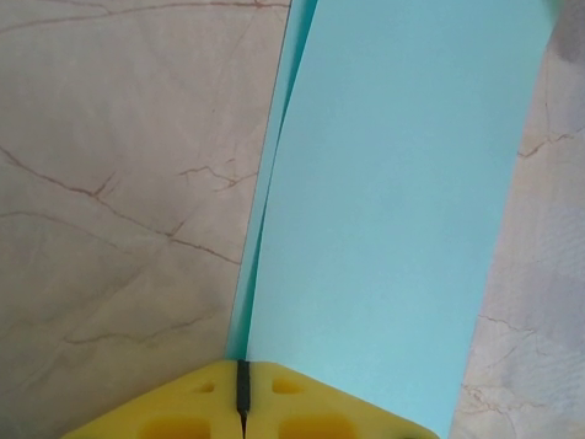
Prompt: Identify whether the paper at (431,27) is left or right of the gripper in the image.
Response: right

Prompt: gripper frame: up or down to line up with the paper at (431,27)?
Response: up

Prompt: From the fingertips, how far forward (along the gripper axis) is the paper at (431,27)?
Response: 45 millimetres

